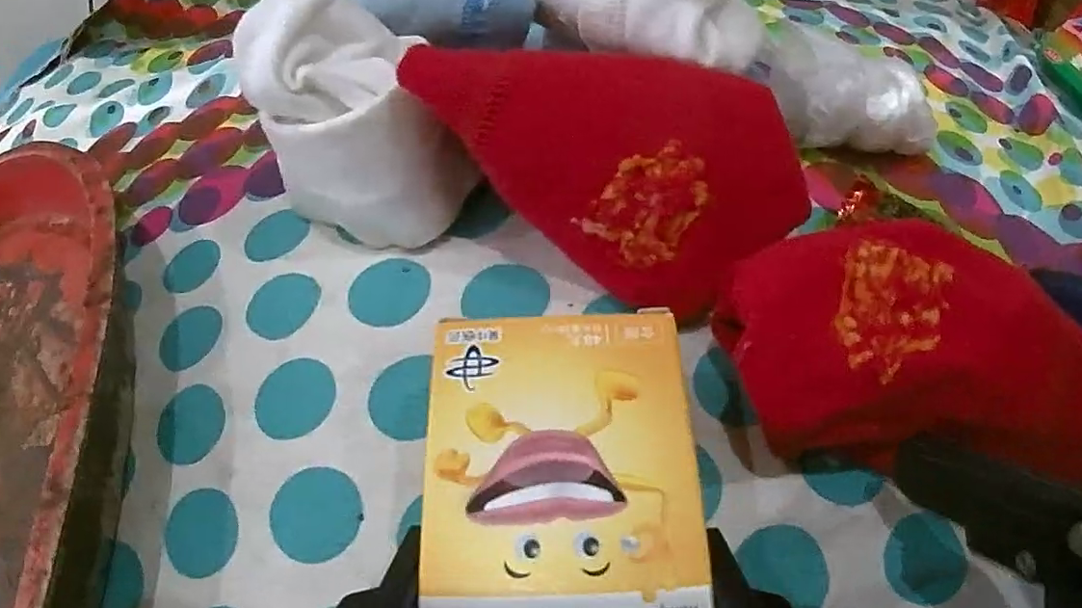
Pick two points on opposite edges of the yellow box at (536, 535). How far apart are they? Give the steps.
Actual size ≈ 4.9 cm
Opposite edges: (421, 541), (704, 528)
Apparent size = √((704 - 421)² + (541 - 528)²) = 283 px
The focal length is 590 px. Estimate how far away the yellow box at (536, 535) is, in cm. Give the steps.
Distance = focal length · actual size / apparent size = 590 · 4.9 / 283 = 10.2 cm
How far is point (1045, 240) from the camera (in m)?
0.17
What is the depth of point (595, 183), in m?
0.13
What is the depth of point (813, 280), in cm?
11.1
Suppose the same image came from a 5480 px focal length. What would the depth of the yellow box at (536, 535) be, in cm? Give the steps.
Distance = focal length · actual size / apparent size = 5480 · 4.9 / 283 = 94.9 cm
